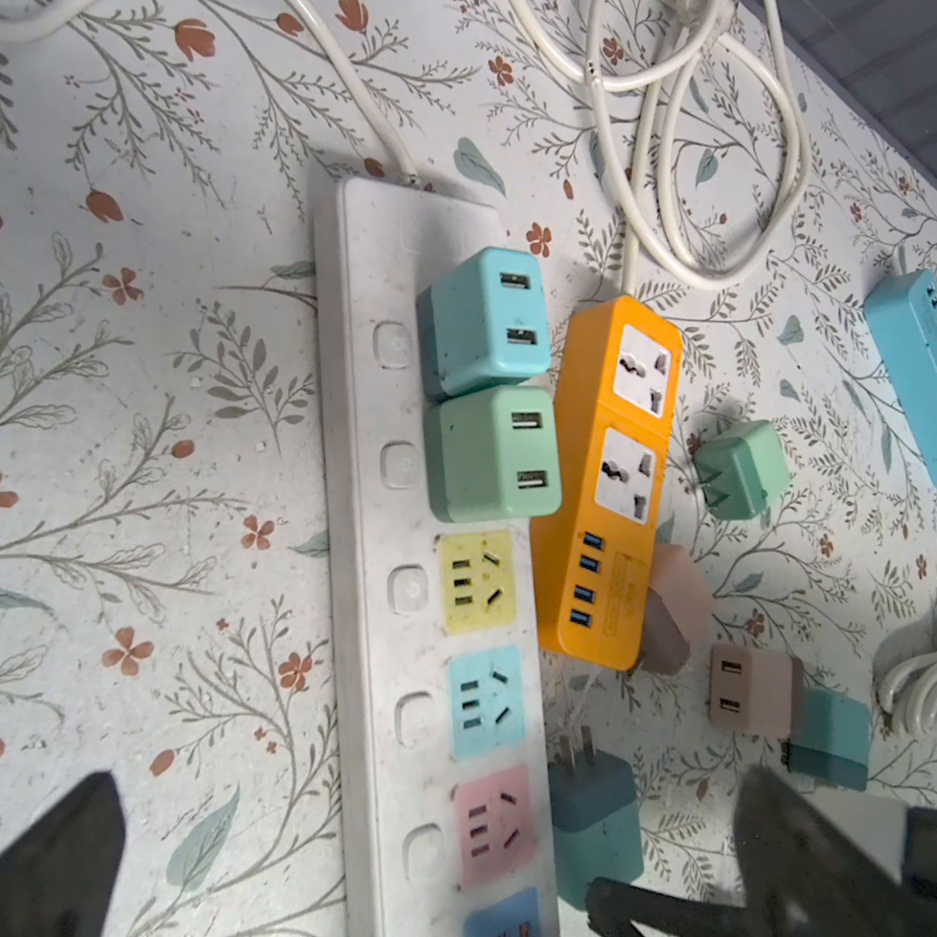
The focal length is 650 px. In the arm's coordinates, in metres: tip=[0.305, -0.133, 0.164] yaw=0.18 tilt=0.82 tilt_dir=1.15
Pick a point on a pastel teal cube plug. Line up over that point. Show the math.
Pastel teal cube plug: pixel (480, 312)
Where the gripper would land: (199, 667)
Error right in the image ≈ 0.066 m
Error up in the image ≈ 0.108 m
Image right, in the arm's axes = (cos(yaw), sin(yaw)) = (cos(0.18), sin(0.18)) = (0.984, 0.179)
Image up, in the arm's axes = (-sin(yaw), cos(yaw)) = (-0.179, 0.984)
Move = error right × image right + error up × image up = 0.066 × (0.984, 0.179) + 0.108 × (-0.179, 0.984) = (0.046, 0.118) m
New position = tip + move = (0.305, -0.133) + (0.046, 0.118) = (0.351, -0.015) m
Length of the move = √(0.046² + 0.118²) = 0.127 m
Lined up before moving (within 0.02 m)? 0.127 ≥ 0.02, so no
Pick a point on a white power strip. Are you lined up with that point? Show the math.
White power strip: pixel (448, 848)
Where the gripper would land: (199, 667)
Error right in the image ≈ 0.083 m
Error up in the image ≈ -0.060 m
Image right, in the arm's axes = (cos(yaw), sin(yaw)) = (cos(0.18), sin(0.18)) = (0.984, 0.179)
Image up, in the arm's axes = (-sin(yaw), cos(yaw)) = (-0.179, 0.984)
Move = error right × image right + error up × image up = 0.083 × (0.984, 0.179) + (-0.060) × (-0.179, 0.984) = (0.092, -0.044) m
New position = tip + move = (0.305, -0.133) + (0.092, -0.044) = (0.397, -0.177) m
Length of the move = √(0.092² + (-0.044)²) = 0.102 m
Lined up (within 0.02 m)? 0.102 ≥ 0.02, so no
